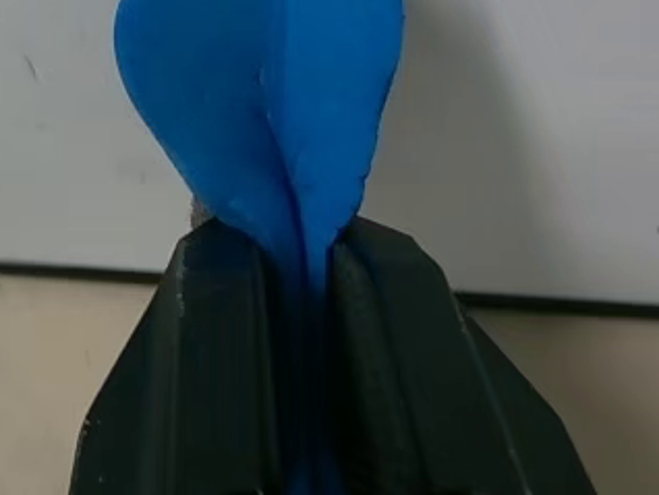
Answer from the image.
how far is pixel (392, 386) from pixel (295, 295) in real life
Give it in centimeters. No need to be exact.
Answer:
2 cm
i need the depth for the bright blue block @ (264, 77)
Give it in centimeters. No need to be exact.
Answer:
9 cm
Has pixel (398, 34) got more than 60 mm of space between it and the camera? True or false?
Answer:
true
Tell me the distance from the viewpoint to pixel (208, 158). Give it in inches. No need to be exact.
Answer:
3 in
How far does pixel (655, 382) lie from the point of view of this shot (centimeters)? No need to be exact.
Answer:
15 cm
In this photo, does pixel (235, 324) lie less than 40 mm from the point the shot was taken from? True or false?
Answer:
false
